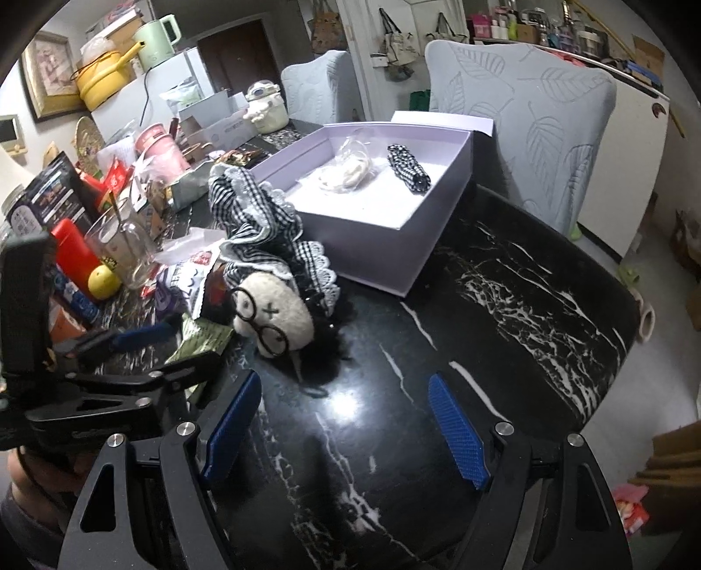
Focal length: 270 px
Compared with the spot at pixel [183, 207], is the spot at pixel [458, 181] closer to the camera?
A) No
B) Yes
Answer: B) Yes
How much farther from the viewer is the spot at pixel [546, 176] than the spot at pixel [148, 449]?
A) 45.4 centimeters
B) 17.8 centimeters
C) 72.5 centimeters
D) 28.5 centimeters
Answer: D) 28.5 centimeters
The spot at pixel [546, 436] or the spot at pixel [320, 117], which one's closer?
A) the spot at pixel [320, 117]
B) the spot at pixel [546, 436]
Answer: B) the spot at pixel [546, 436]
What's the z-distance of the spot at pixel [451, 132] from the camera?
A) 36.6 centimeters
B) 26.1 centimeters
Answer: B) 26.1 centimeters
